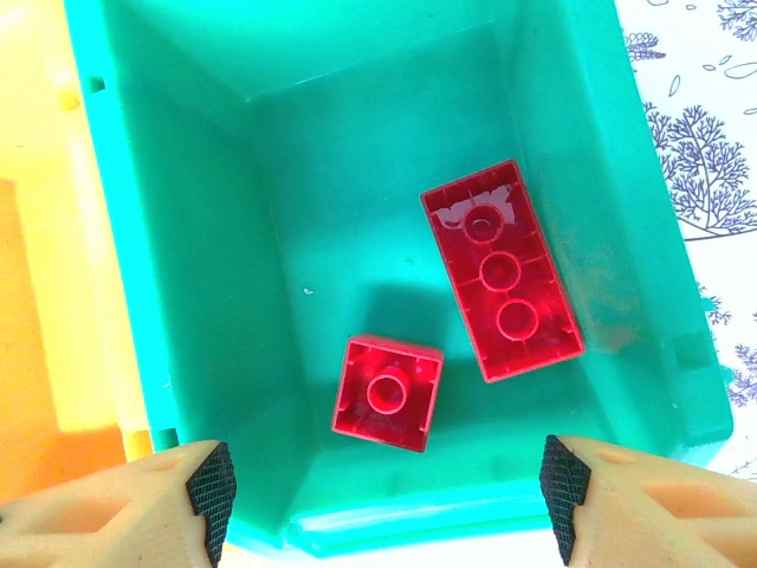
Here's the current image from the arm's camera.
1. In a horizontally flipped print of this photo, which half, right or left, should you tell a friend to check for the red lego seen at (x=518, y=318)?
Left
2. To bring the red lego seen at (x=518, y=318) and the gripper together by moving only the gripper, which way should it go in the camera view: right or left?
Right
